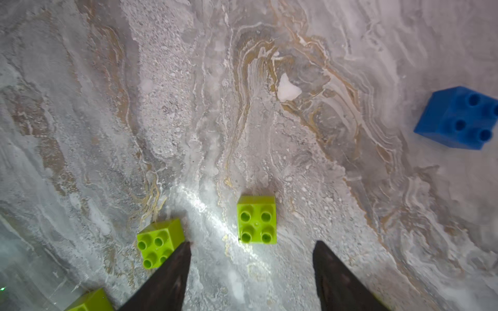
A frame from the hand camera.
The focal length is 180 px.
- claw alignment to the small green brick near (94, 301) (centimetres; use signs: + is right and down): (-16.0, +12.0)
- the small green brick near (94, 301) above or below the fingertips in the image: below
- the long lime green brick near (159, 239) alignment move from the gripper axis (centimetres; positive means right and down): (-7.9, +4.4)
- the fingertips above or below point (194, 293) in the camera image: above
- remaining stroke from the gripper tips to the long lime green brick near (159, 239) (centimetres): 4.2
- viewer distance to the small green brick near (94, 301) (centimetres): 17.9
